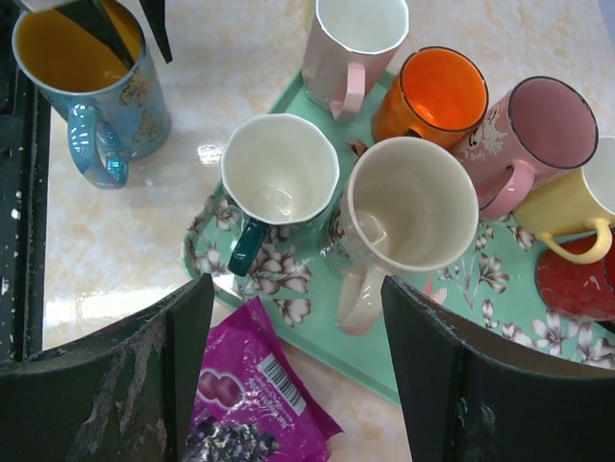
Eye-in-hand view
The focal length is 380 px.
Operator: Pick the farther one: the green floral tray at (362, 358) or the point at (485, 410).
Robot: the green floral tray at (362, 358)
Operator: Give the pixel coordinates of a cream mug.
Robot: (408, 212)
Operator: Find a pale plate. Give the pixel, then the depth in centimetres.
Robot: not in view
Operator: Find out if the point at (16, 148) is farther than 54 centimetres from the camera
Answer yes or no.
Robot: no
